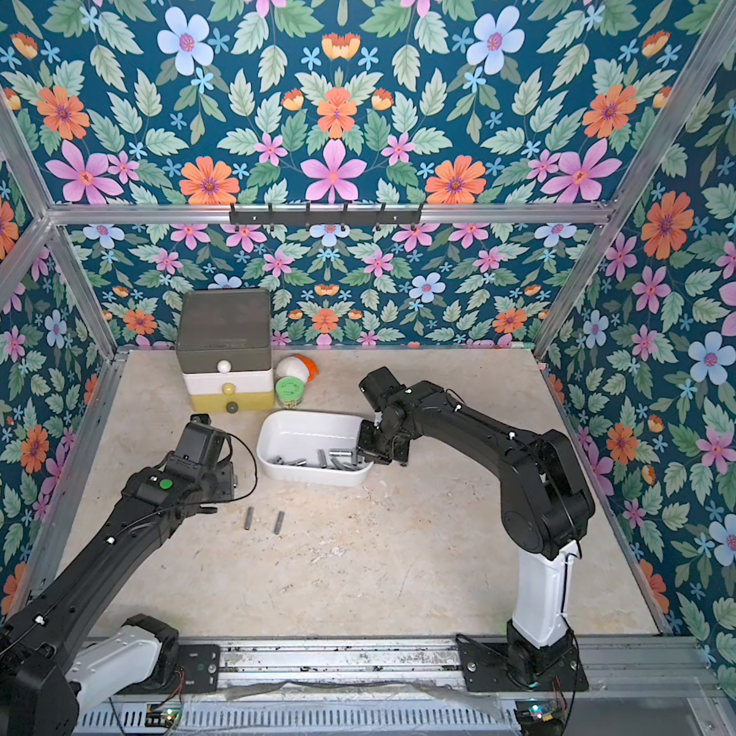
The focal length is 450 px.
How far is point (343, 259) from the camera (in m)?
1.059
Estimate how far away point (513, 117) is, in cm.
81.8
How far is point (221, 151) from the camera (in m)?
0.865
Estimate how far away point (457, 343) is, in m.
1.265
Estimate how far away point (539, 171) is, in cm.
89.6
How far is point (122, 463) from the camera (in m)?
1.009
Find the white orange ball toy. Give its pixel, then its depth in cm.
(298, 366), 110.9 cm
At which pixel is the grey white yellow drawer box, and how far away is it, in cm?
(224, 346), 94.2 cm
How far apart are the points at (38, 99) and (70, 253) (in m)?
0.310
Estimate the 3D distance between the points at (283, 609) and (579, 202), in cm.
101.5
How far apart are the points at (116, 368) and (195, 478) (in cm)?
72.4
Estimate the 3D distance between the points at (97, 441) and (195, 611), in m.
0.458
